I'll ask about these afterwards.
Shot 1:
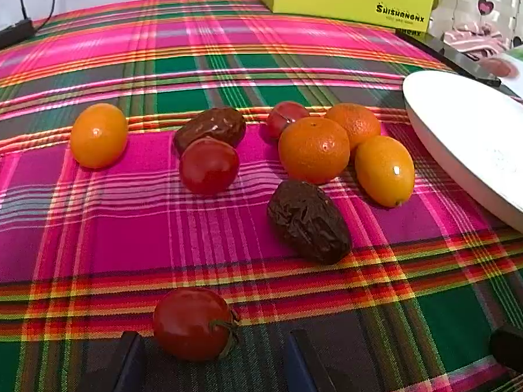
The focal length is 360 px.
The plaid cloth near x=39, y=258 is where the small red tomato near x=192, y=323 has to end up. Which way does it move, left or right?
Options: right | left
left
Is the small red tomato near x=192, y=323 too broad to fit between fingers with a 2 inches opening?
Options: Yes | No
No
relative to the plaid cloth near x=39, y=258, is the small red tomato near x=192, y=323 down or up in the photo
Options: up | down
down
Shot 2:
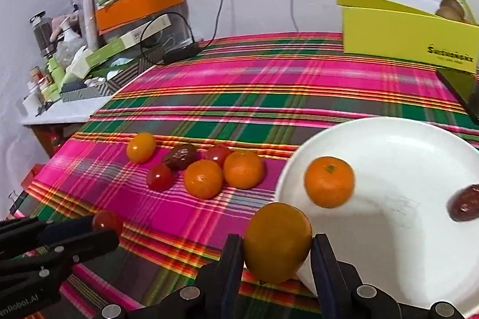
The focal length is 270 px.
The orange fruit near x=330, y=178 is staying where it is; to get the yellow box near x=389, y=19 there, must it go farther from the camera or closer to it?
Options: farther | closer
closer
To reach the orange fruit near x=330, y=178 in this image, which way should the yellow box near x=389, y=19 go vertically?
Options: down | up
down
